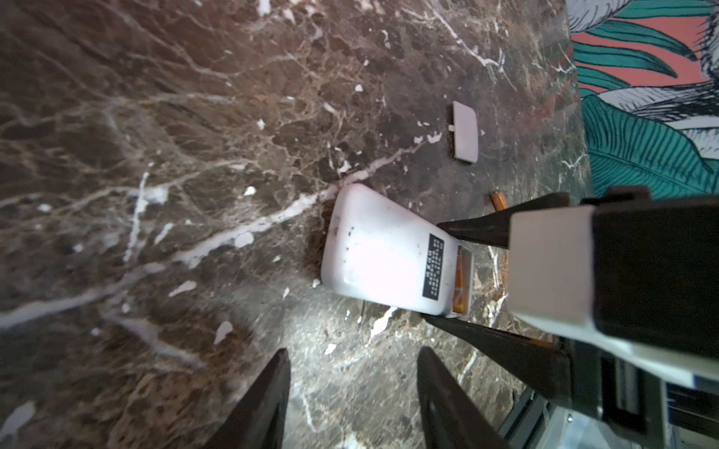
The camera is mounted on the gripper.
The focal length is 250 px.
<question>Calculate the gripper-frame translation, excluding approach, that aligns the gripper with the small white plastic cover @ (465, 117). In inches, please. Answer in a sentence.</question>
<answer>Lining the jaws up with the small white plastic cover @ (465, 117) requires a translation of 4.2 inches to the right and 2.4 inches up.</answer>
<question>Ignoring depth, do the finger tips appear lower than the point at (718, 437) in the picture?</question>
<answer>No.</answer>
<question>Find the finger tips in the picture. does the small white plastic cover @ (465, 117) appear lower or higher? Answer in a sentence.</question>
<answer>In the picture, the small white plastic cover @ (465, 117) appears higher than the finger tips.</answer>
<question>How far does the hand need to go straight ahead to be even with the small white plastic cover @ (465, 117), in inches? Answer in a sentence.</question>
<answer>In the gripper's forward direction, the gap from the tips to the small white plastic cover @ (465, 117) measures 7.0 inches.</answer>
